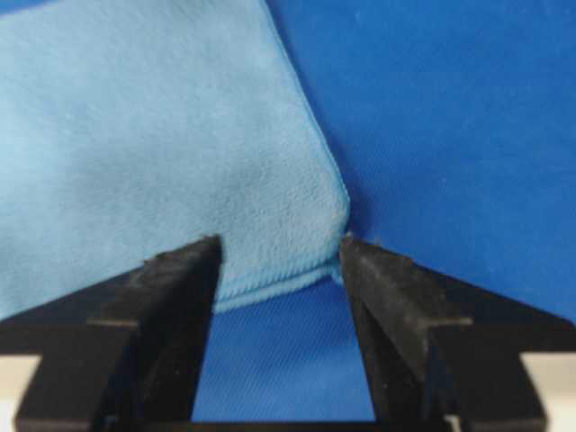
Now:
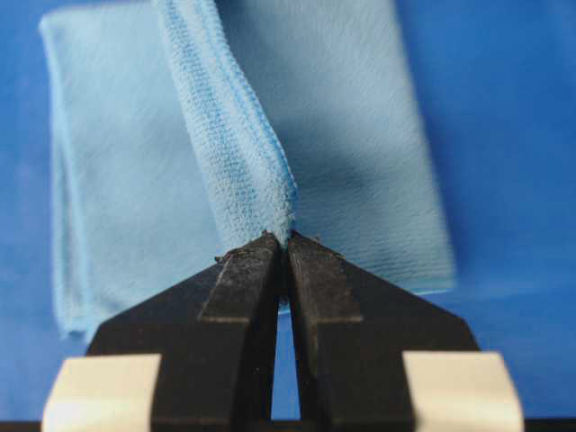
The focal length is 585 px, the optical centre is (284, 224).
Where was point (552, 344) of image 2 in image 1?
[321, 369]
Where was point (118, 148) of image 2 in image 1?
out of view
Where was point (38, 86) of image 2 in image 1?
out of view
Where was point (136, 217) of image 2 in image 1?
out of view
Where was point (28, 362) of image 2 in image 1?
out of view
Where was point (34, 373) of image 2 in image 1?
out of view
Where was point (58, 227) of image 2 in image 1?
out of view
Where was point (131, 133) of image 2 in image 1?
out of view
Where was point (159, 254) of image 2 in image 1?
out of view
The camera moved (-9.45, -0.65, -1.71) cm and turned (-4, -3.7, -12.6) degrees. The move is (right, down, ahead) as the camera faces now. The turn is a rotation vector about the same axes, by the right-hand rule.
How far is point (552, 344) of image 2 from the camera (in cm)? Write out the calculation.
In image 1: (321, 369)
Lens distortion: small
Corrected for the turn = (321, 369) rotated by (4, 3.7, 12.6) degrees = (330, 336)
Shift in x = 330 - 552 = -222 px
Pixels from centre = 330 - 284 = 46 px
Depth = (focal length · move right - pixels from centre · move ahead) / shift = (585 · (-9.45) - 46 · (-1.71)) / (-222) = (-5528.25 - (-78.66)) / (-222) = -5449.59 / (-222) = 24.5 cm
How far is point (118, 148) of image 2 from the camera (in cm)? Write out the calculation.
In image 1: out of view, so can't triangulate
Depth by eye ≈ 25.5 cm
